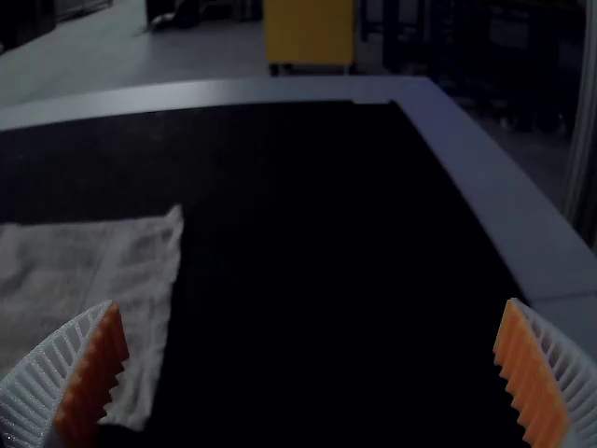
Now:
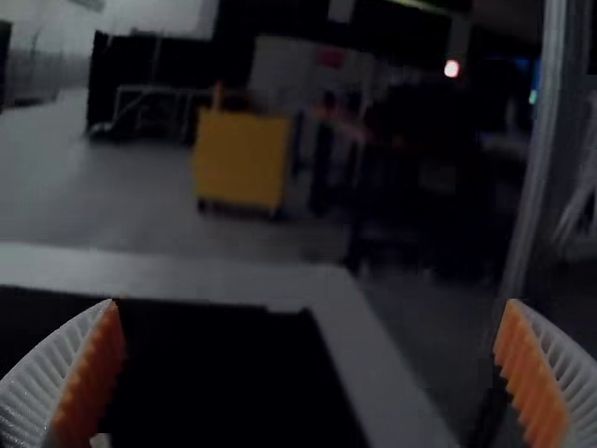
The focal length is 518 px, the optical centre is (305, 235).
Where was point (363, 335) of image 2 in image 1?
[455, 120]
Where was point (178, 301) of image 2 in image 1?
[261, 103]
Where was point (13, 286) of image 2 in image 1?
[83, 118]
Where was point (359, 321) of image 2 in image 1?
[449, 111]
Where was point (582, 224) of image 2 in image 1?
out of view
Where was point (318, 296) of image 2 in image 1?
[405, 94]
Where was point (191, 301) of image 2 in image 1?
[275, 101]
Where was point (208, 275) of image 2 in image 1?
[290, 84]
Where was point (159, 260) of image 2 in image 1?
[237, 79]
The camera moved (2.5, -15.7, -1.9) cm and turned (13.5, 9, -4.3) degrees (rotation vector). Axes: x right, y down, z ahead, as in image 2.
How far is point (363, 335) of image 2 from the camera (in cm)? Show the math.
In image 1: (455, 120)
Lens distortion: too large to triangulate
Estimated depth ≈ 90.3 cm
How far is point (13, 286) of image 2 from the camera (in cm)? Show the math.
In image 1: (83, 118)
Lens distortion: too large to triangulate
Estimated depth ≈ 85.5 cm
